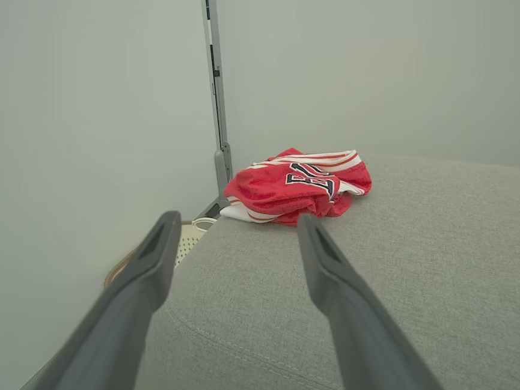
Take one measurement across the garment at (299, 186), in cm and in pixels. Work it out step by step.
True size ≈ 19.5 cm
Opposite edges: (228, 184), (369, 189)
Size in the image = √((369 − 228)² + (189 − 184)²) = 141 px
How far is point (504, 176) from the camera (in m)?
0.434
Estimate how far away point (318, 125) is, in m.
0.948
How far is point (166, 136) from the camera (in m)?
0.756
